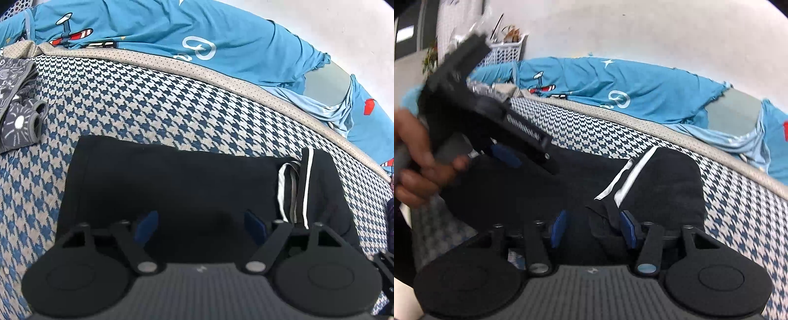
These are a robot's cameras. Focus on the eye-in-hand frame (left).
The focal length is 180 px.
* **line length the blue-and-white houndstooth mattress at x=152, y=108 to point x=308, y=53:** 35.4 cm
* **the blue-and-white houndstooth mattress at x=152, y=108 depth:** 25.8 cm
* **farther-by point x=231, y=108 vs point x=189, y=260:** 14.5 cm
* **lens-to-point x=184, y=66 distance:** 32.7 cm
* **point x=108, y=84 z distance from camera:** 26.6 cm
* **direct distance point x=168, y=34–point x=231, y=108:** 21.8 cm
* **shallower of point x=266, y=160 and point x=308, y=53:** Point x=266, y=160
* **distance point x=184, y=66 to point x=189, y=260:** 34.0 cm
